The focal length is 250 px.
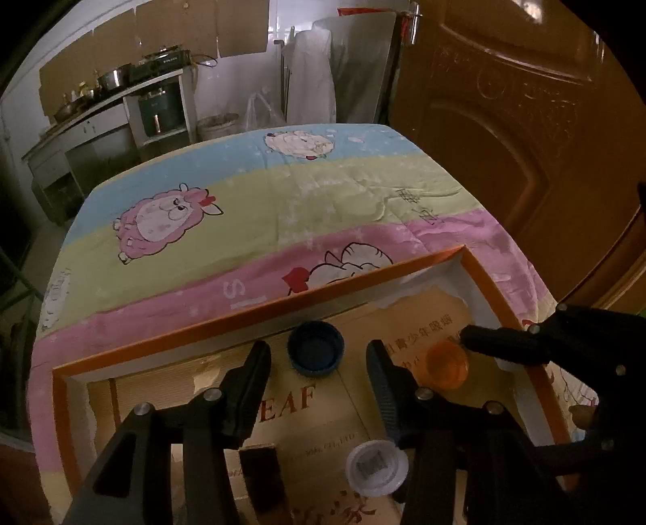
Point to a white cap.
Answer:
(376, 467)

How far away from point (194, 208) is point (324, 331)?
0.175m

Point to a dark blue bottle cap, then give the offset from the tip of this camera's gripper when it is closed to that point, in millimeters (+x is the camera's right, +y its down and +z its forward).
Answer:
(316, 348), offset (-2, 3, 8)

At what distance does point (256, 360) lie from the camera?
0.100m

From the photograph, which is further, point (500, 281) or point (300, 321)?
point (500, 281)

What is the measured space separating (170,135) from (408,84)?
124.3 cm

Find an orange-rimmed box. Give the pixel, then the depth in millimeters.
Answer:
[203, 327], 112 millimeters

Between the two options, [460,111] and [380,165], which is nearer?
[380,165]

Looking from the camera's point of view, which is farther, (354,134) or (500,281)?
(354,134)

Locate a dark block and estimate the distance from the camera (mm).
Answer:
[263,469], 82 mm

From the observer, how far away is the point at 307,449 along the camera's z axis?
106 mm

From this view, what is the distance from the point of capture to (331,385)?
0.418 ft

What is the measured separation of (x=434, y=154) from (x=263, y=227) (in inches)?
27.14

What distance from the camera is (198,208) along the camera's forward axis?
212 mm

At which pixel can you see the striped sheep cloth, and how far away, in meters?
(283, 194), 0.224 meters

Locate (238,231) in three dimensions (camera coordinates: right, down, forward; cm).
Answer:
(-6.8, -4.2, 19.5)

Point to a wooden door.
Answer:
(525, 121)

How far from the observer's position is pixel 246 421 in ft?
0.241

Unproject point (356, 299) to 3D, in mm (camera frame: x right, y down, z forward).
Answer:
(22, 11, 148)

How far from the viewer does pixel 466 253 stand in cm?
15.1

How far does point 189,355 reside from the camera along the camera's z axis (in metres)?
0.125

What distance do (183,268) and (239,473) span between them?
148 millimetres

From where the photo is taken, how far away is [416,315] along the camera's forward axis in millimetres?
153
